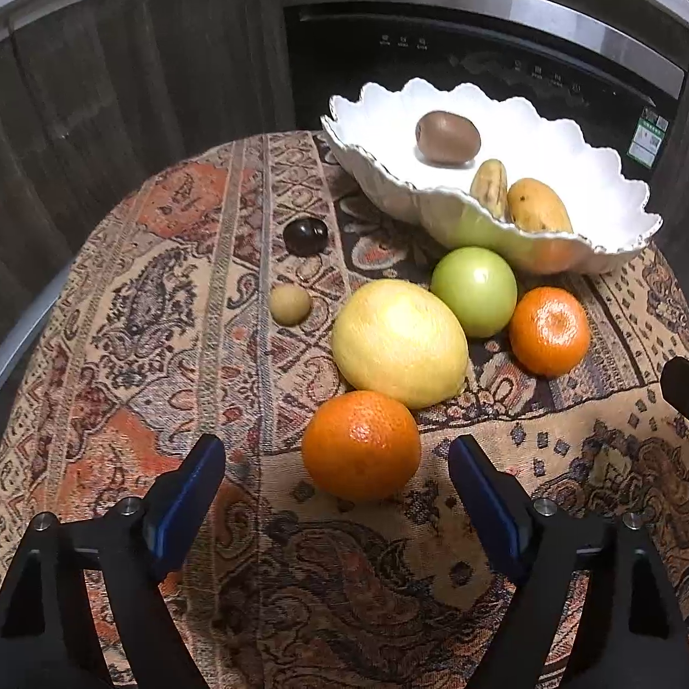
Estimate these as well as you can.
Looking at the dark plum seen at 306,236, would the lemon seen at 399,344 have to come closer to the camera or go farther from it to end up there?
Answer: Farther
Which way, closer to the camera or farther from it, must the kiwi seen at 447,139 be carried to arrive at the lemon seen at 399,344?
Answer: Closer
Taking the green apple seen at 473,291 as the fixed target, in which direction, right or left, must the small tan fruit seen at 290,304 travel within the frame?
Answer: Right
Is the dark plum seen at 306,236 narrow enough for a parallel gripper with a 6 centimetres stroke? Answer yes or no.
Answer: Yes
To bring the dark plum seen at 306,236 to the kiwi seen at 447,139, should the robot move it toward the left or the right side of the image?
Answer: Right
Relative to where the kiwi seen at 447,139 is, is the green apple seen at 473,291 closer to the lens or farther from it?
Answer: Closer
